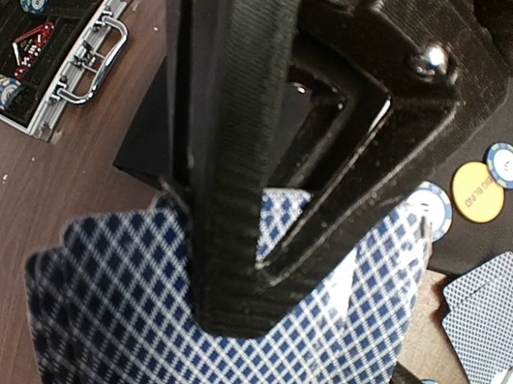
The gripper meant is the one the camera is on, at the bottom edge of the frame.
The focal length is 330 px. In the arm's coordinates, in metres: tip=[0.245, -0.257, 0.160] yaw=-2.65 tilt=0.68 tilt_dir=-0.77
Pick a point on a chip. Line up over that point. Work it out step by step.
Chip: pixel (505, 162)
Where the gripper would land: (236, 369)
Offset right in the image ≈ 0.191 m
Offset up in the image ≈ 0.107 m
Image right, in the arm's axes = (cos(yaw), sin(yaw)) = (cos(-2.65), sin(-2.65)) = (-0.882, -0.472)
Image up, in the arm's axes = (-sin(yaw), cos(yaw)) = (0.472, -0.882)
Move = offset right × image right + offset up × image up = 0.191 × (-0.882, -0.472) + 0.107 × (0.472, -0.882) = (-0.118, -0.185) m
Target = tip + move = (0.245, -0.257) + (-0.118, -0.185) = (0.127, -0.442) m
Distance to move = √((-0.118)² + (-0.185)²) = 0.219 m
Lined up to begin with (within 0.02 m)? 0.219 ≥ 0.02, so no
